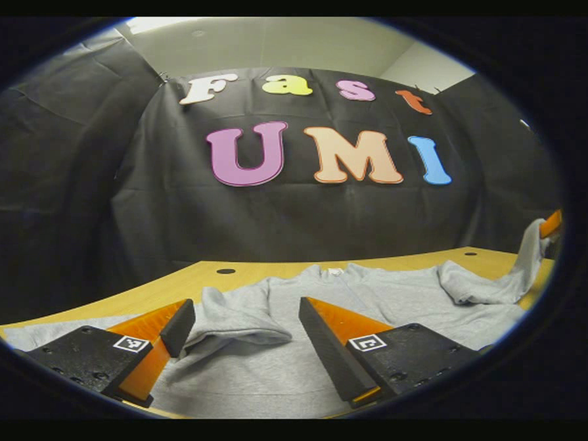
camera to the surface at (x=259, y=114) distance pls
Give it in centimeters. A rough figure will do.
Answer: It's roughly 81 cm from the lens.
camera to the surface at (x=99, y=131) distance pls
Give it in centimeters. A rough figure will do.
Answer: It's roughly 45 cm from the lens.
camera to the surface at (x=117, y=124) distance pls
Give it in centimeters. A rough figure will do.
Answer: It's roughly 54 cm from the lens.
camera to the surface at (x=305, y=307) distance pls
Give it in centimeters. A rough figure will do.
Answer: It's roughly 14 cm from the lens.
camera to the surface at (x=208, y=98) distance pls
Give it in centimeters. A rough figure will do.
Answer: It's roughly 78 cm from the lens.
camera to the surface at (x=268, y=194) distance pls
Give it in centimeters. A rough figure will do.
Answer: It's roughly 79 cm from the lens.
